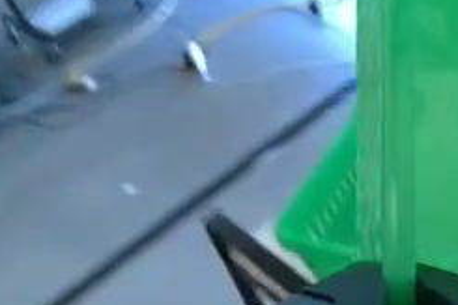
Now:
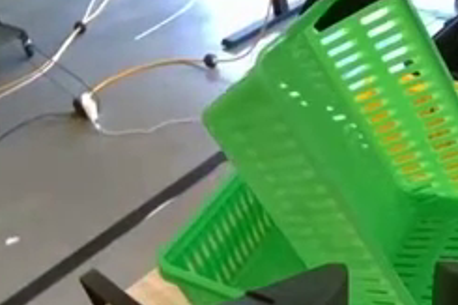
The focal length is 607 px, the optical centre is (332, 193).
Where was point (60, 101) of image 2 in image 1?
[171, 53]
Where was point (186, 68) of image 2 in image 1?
[289, 14]
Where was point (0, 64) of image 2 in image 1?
[114, 19]
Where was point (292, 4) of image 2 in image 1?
out of view
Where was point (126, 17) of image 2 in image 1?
out of view
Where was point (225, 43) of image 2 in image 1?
out of view
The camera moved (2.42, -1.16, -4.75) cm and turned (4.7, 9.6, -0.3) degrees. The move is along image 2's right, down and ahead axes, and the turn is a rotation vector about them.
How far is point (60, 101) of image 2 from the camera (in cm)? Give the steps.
Same point in image 1: (171, 53)
Lens distortion: small
Without the rotation = (171, 53) rotated by (-4.7, -9.6, 0.3) degrees = (60, 97)
Shift in y = 97 - 101 = -4 px, too small to triangulate
Depth ≈ 225.9 cm
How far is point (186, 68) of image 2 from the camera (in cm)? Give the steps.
Same point in image 1: (289, 14)
Lens distortion: small
Without the rotation = (289, 14) rotated by (-4.7, -9.6, 0.3) degrees = (187, 63)
Shift in y = 63 - 68 = -5 px, too small to triangulate
Depth ≈ 240.8 cm
